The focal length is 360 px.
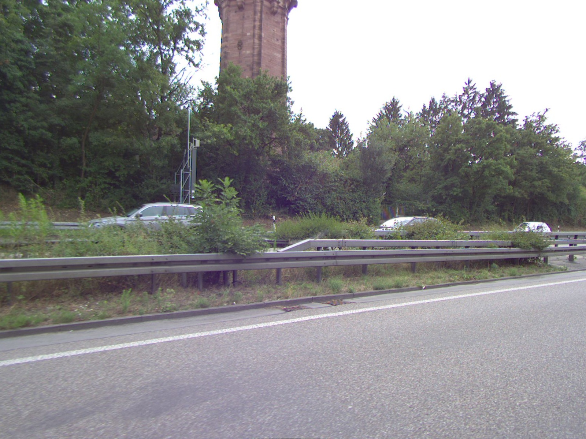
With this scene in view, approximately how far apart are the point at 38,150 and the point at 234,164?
447 inches

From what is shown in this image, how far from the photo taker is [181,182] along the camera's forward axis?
22249 millimetres

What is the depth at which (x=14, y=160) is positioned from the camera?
1979 cm

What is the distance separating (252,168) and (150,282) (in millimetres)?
20529

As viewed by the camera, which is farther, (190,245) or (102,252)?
(190,245)

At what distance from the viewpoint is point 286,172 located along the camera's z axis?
2789 centimetres

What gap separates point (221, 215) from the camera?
6.63 m

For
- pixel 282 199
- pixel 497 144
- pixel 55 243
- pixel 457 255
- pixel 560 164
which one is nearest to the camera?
pixel 55 243

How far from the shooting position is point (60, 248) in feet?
18.7

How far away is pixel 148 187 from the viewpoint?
2085 centimetres

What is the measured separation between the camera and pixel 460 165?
4295cm

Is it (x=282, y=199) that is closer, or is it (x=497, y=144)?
(x=282, y=199)

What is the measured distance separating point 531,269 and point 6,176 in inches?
972

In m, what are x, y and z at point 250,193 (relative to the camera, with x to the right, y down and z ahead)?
(-3.33, -1.94, 28.13)

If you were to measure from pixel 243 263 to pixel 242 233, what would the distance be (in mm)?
614

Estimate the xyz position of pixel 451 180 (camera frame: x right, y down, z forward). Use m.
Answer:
(16.48, -3.90, 37.59)

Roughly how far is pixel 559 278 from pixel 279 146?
23.7m

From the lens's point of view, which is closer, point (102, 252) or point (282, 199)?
point (102, 252)

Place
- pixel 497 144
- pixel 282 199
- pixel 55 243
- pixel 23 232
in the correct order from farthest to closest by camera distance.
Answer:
pixel 497 144 → pixel 282 199 → pixel 23 232 → pixel 55 243

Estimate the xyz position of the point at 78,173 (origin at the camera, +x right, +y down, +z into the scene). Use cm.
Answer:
(-1264, -260, 2128)

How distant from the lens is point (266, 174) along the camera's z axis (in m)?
28.2

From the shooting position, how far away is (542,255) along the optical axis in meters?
12.5

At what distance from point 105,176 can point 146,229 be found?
16.5 meters
